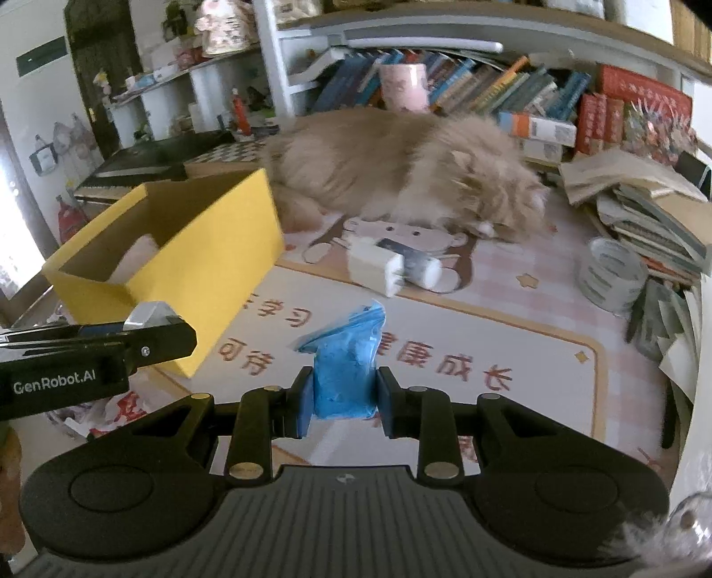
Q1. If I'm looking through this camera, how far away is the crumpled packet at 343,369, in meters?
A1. The crumpled packet at 343,369 sits about 0.125 meters away.

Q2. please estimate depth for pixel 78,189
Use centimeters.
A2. 110.5 centimeters or so.

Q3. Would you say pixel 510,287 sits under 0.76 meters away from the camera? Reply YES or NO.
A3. YES

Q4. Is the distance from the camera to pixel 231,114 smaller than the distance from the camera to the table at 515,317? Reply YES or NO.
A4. NO

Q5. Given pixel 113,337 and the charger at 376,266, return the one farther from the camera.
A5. The charger at 376,266 is farther.

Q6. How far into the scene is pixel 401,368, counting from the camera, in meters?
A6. It's 0.271 meters away.

